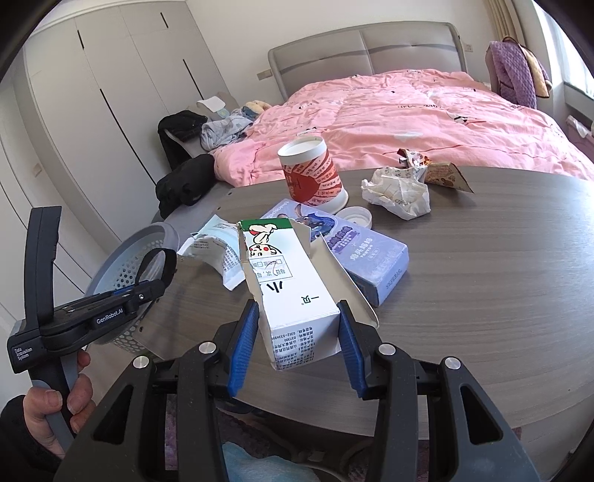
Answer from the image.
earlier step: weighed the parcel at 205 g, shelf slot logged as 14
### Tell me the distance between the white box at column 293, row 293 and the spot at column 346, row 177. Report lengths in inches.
The white box at column 293, row 293 and the spot at column 346, row 177 sit about 9.5 inches from each other.

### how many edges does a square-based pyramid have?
eight edges

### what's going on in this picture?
a gripper with blue-lined fingers is at a white carton on a cluttered table, with a bed and wardrobe in the room behind it.

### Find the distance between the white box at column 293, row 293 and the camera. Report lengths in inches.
The image puts the white box at column 293, row 293 at a depth of 4.4 inches.

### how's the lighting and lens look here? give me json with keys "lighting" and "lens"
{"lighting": "bright indoor light", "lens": "wide-angle with dark rounded corners"}

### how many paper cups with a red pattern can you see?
there's one.

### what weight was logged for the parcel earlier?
205 g

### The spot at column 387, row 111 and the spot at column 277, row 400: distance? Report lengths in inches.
A straight line from the spot at column 387, row 111 to the spot at column 277, row 400 would be 37.4 inches long.

